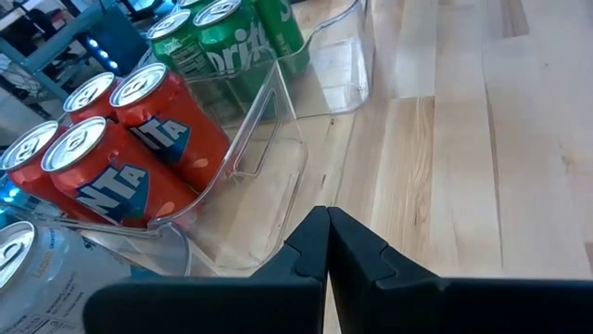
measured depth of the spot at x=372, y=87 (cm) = 34.2
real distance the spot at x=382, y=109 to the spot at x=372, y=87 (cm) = 4.0
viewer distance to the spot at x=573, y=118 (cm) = 23.6
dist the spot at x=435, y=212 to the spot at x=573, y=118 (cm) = 13.6
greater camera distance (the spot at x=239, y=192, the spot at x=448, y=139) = spot at x=239, y=192
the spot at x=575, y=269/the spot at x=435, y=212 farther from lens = spot at x=435, y=212
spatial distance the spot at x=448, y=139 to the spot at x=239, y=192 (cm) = 20.6
